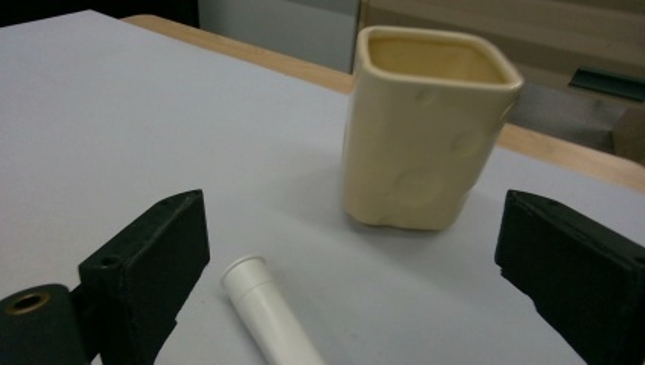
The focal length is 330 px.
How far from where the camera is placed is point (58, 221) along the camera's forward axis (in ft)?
0.710

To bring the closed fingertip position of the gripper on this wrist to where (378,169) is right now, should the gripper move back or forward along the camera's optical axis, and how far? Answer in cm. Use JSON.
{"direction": "forward", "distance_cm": 7.7}

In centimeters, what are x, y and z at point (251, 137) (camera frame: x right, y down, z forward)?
(-6.4, -4.1, 30.2)

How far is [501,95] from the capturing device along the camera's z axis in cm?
15.6

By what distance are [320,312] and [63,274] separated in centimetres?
14.9

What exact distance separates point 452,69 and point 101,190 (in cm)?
26.2

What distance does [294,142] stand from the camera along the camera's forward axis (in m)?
0.300

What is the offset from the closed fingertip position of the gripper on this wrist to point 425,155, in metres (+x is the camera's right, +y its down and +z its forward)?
(0.047, -0.021, 0.067)

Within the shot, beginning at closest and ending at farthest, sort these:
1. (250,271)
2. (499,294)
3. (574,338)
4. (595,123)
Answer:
1. (574,338)
2. (250,271)
3. (499,294)
4. (595,123)

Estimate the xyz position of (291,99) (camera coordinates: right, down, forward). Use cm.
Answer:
(-3.3, -9.0, 35.9)

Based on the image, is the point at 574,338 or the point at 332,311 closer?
the point at 574,338

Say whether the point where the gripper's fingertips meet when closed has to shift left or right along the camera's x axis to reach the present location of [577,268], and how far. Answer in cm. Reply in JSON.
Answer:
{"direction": "right", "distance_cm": 4.6}

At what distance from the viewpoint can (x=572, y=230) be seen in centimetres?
7.2

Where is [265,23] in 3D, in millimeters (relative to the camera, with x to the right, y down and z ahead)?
(-260, -732, 1521)

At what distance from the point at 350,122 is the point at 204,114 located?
18.9cm

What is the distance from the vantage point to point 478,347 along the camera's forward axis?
0.563 feet

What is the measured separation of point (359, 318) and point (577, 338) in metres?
0.121

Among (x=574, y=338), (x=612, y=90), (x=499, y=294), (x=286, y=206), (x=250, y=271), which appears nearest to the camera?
(x=574, y=338)

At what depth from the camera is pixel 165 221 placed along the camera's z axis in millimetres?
74

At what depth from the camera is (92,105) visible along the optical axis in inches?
12.88

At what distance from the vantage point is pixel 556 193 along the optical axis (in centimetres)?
26.8

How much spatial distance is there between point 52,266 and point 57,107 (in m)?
0.206

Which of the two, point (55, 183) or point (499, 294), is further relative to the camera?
point (55, 183)

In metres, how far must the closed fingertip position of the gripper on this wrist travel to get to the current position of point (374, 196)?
0.094

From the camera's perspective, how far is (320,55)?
1490 millimetres

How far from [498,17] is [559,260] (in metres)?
1.326
